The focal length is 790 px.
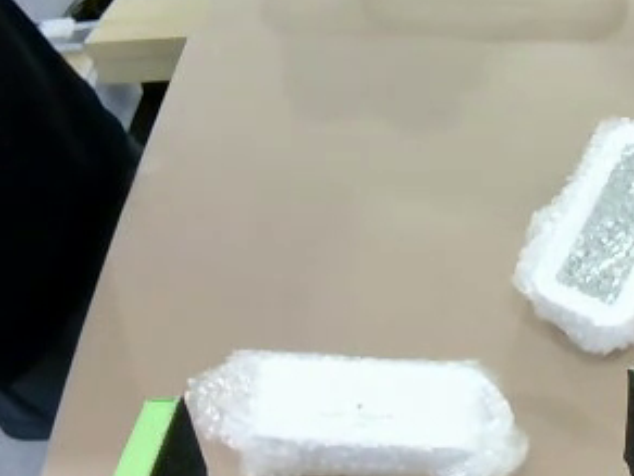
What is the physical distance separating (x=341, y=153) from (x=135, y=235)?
0.175m

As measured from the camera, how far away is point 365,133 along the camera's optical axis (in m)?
0.619

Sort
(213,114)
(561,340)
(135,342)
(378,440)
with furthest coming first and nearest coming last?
(213,114)
(135,342)
(561,340)
(378,440)

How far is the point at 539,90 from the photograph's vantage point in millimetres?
607

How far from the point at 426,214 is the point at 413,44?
17.2 cm

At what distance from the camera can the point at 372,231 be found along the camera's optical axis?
573 millimetres

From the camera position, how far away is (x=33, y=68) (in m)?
0.654

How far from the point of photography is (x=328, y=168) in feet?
2.000

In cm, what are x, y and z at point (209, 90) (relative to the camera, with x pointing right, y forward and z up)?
(-9.5, 67.9, 12.8)

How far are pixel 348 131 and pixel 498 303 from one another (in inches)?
7.50

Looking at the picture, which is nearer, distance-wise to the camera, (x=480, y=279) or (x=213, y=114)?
(x=480, y=279)

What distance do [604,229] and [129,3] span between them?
159.8 centimetres

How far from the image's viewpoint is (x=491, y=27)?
25.61 inches

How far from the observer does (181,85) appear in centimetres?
68.8

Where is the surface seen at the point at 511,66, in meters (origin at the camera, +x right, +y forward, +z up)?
(0.159, 0.624, 0.141)

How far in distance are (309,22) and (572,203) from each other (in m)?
0.322

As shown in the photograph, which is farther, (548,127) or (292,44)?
(292,44)

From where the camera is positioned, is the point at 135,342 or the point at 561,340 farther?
the point at 135,342

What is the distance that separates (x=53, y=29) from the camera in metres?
1.972

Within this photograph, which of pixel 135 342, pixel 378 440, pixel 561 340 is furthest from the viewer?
pixel 135 342

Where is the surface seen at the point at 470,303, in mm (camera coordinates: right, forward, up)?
(103, 528, -45)

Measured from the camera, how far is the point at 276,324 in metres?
0.549

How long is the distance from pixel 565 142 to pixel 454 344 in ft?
0.606
